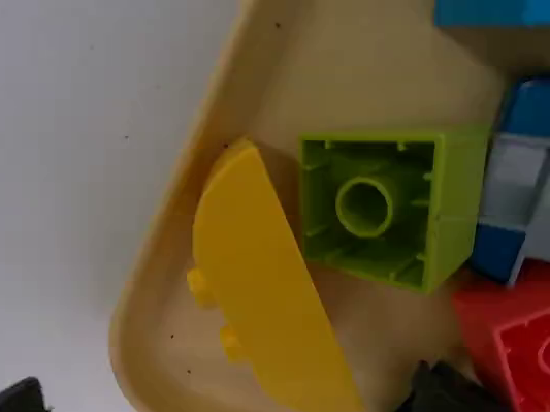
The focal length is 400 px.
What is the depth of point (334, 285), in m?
0.116
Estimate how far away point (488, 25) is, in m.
0.076
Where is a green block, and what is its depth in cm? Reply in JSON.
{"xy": [452, 207], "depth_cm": 8.1}
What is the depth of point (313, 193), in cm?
9.6
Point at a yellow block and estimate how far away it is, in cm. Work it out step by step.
Position in the image: (271, 289)
Edge pixels: (219, 311), (309, 273)
Size in pixels = √((309 − 219)² + (311 − 273)²) = 98 px
True size ≈ 2.1 cm
Distance from the camera = focal length × true size ÷ size in pixels = 400 × 2.1 ÷ 98 = 8.6 cm
